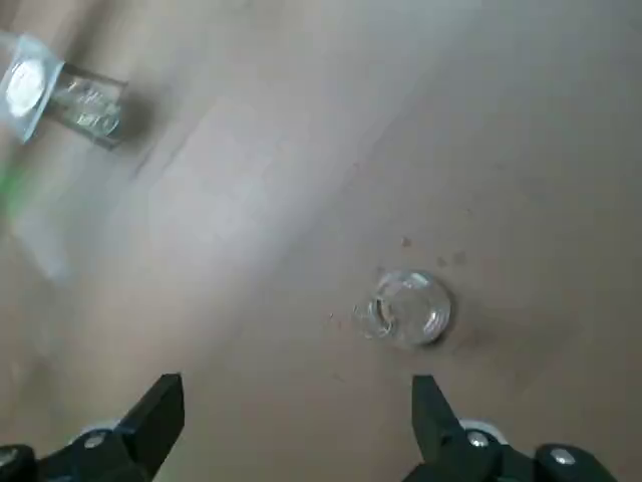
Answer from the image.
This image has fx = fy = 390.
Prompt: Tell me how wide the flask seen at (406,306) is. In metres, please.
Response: Around 0.110 metres

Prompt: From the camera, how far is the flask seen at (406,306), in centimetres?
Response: Around 44.6 centimetres

